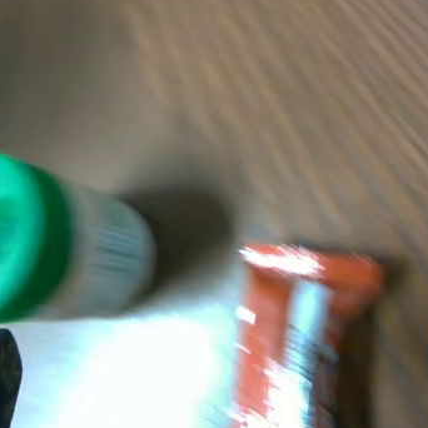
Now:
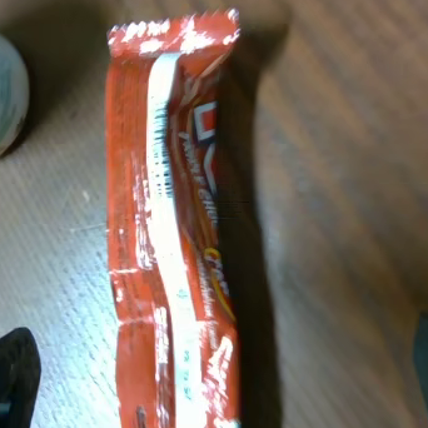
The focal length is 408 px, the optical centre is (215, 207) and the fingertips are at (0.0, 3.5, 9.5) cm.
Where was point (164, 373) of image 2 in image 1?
out of view
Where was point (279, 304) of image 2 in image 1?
out of view
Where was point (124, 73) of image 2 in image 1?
[266, 291]
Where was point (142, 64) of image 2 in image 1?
[280, 288]
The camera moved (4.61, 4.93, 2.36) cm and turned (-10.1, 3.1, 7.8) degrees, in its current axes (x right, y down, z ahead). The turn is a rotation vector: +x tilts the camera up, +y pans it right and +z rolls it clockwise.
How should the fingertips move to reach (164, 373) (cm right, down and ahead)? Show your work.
In image 1: out of view, so can't triangulate
Depth by eye ~ 13.9 cm
Right of the camera = (x - centre x) * depth / focal length = (164 - 215) * 13.9 / 408 = -1.7 cm
Down from the camera = (y - centre y) * depth / focal length = (373 - 207) * 13.9 / 408 = 5.7 cm
From the fingertips = (right, down, depth) - fingertips = (-1.7, 5.7, 13.9) - (0.0, 3.5, 9.5) = (-1.7, 2.2, 4.4) cm
Between the fingers? no
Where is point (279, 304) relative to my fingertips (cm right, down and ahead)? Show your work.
In image 1: out of view, so can't triangulate
Depth by eye ~ 15.0 cm
Right of the camera = (x - centre x) * depth / focal length = (279 - 215) * 15.0 / 408 = 2.4 cm
Down from the camera = (y - centre y) * depth / focal length = (304 - 207) * 15.0 / 408 = 3.6 cm
From the fingertips = (right, down, depth) - fingertips = (2.4, 3.6, 15.0) - (0.0, 3.5, 9.5) = (2.4, 0.1, 5.5) cm
Between the fingers? no
